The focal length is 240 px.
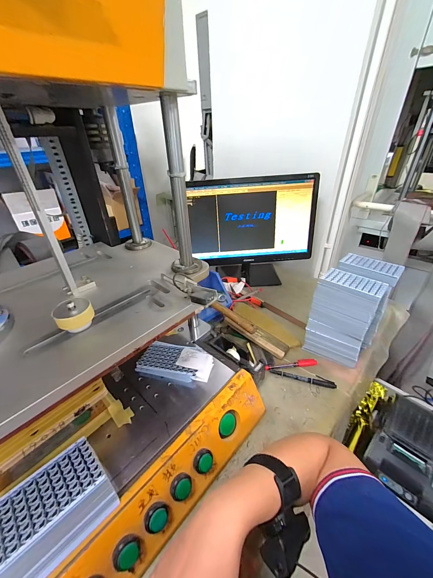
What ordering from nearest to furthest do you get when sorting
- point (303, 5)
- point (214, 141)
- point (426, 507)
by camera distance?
point (426, 507)
point (303, 5)
point (214, 141)

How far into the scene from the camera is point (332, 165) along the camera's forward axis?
76.9 cm

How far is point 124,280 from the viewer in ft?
1.497

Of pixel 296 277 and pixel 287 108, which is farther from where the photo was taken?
pixel 296 277

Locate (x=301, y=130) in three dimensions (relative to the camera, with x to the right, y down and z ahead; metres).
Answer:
(0.279, -0.521, 0.792)

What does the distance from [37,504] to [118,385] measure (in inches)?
7.75

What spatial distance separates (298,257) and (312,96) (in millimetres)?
491

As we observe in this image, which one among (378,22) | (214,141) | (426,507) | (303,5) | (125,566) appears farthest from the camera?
(214,141)

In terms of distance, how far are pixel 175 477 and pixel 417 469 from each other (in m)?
0.516

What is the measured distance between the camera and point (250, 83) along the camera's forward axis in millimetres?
821

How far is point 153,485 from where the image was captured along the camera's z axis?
323 mm

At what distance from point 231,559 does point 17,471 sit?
0.315 meters

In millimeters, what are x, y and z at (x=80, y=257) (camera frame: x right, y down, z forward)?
(-312, -71, 549)

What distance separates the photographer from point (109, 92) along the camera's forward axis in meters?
0.432

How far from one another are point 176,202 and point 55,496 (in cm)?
41.9

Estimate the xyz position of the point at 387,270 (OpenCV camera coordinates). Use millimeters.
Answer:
(364, -39, 513)

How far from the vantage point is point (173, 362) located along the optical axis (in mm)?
466

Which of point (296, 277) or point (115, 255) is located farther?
point (296, 277)

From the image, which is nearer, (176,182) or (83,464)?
(83,464)

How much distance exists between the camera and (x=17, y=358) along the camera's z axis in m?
0.306

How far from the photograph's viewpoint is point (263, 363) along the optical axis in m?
0.498

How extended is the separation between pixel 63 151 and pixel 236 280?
0.590 meters

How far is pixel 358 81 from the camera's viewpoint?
644mm
